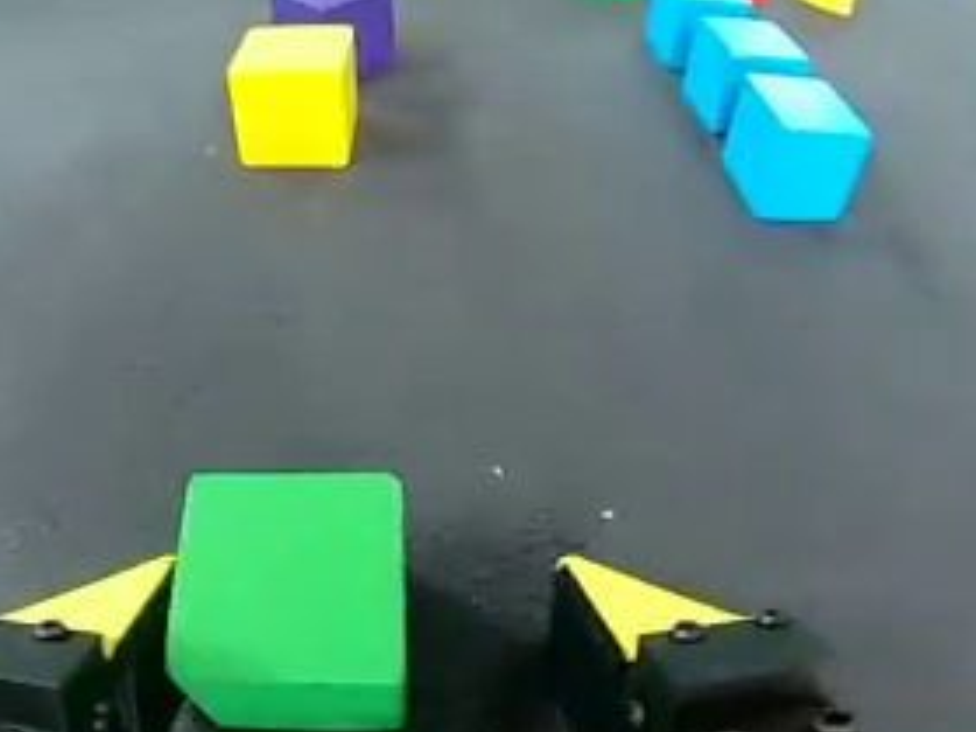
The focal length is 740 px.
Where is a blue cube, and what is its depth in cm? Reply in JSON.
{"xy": [799, 145], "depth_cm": 16.9}
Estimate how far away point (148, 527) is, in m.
0.125
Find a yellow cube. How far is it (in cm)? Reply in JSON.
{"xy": [292, 75], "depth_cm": 18.2}
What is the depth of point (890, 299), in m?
0.162
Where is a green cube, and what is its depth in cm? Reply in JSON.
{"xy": [285, 642], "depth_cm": 7.9}
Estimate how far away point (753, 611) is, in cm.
11.0
